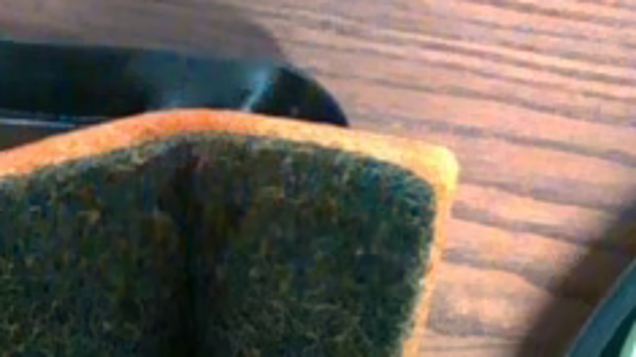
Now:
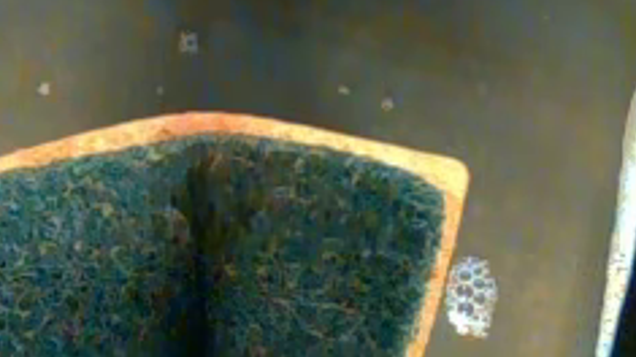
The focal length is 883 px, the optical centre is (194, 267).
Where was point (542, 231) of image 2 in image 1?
out of view
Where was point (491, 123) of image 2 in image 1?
hidden
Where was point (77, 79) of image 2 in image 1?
out of view
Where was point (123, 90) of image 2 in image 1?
out of view
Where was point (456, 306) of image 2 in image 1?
out of view
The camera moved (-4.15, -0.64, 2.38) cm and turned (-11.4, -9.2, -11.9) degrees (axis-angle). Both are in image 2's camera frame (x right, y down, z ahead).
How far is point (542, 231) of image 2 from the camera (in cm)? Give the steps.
Same point in image 1: out of view, so can't triangulate
Depth ≈ 20.5 cm
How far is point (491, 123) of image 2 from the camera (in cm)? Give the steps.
Same point in image 1: hidden, so can't triangulate
Depth ≈ 20.3 cm
